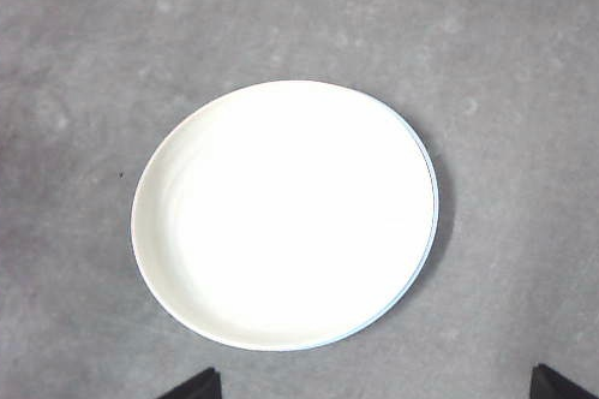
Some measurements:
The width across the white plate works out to 21.1 cm.
